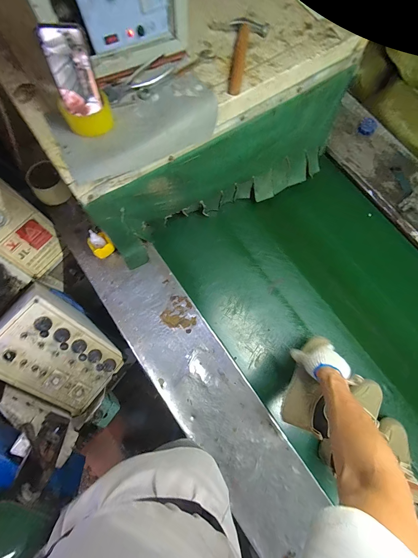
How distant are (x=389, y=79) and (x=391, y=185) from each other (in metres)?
1.127

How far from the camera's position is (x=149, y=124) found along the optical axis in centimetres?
57.9

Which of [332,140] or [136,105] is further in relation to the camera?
[332,140]

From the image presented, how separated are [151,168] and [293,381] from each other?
0.635 meters

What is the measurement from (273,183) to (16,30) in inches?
31.09

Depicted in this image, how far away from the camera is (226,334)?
84.9cm

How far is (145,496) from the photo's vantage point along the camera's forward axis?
1.306 ft

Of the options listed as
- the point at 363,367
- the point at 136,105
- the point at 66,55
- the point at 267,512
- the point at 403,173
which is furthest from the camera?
the point at 403,173

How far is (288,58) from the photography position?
2.134 ft

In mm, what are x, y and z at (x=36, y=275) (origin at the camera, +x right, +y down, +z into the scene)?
(-583, -12, 890)

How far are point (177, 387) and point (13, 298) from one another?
60.6 cm

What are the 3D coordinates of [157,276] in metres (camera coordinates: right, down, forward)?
(-0.163, -0.008, 0.836)

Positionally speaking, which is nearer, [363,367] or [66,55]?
[66,55]

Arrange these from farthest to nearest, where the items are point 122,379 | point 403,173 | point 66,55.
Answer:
1. point 122,379
2. point 403,173
3. point 66,55

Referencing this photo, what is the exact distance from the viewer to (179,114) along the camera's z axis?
567 mm

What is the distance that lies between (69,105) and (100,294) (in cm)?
49.8

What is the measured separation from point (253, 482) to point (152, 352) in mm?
439

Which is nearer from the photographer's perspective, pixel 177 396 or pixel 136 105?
pixel 136 105

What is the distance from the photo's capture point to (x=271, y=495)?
2.258 feet

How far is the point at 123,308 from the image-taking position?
81.7 cm

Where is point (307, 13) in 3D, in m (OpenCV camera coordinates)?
(0.260, -0.703, 0.698)

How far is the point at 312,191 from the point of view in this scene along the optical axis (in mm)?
991

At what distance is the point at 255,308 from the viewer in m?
0.874
